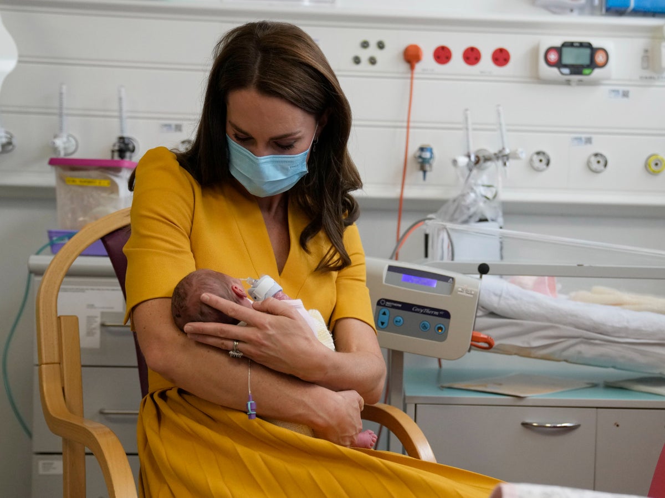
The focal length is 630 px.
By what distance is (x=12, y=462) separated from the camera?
243 centimetres

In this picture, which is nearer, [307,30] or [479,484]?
[479,484]

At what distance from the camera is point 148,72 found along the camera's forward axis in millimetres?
2406

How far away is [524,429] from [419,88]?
1363 millimetres

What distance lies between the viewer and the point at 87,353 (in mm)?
1918

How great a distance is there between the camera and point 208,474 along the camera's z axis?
1097 millimetres

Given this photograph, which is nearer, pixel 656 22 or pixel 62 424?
pixel 62 424

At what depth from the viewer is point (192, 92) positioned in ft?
7.93

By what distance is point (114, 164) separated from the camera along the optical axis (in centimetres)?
206

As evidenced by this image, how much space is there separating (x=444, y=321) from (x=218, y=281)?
710mm

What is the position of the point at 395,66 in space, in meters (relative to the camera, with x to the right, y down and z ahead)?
(0.24, -0.71, 2.46)

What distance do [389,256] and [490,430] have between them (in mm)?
974

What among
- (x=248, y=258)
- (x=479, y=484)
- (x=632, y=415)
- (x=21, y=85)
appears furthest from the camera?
(x=21, y=85)

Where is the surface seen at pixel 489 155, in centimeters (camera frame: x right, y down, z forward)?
(57, -34, 230)

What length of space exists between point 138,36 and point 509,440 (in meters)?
1.92

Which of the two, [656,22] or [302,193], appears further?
[656,22]

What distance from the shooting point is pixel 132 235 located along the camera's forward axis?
1273 mm

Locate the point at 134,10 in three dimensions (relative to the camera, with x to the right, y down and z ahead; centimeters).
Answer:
(-75, -90, 239)

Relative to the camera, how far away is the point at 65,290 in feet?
6.28

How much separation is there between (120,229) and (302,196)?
18.1 inches

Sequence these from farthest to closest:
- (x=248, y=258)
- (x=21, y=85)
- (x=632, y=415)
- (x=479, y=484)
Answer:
(x=21, y=85) > (x=632, y=415) > (x=248, y=258) > (x=479, y=484)

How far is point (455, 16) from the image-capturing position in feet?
7.97

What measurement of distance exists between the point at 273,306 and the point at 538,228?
5.51 feet
